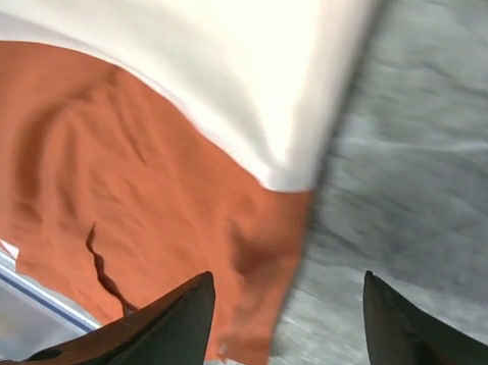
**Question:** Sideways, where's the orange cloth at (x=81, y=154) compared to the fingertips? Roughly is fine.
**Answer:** My estimate is 98 mm left.

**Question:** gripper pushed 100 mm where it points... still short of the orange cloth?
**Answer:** no

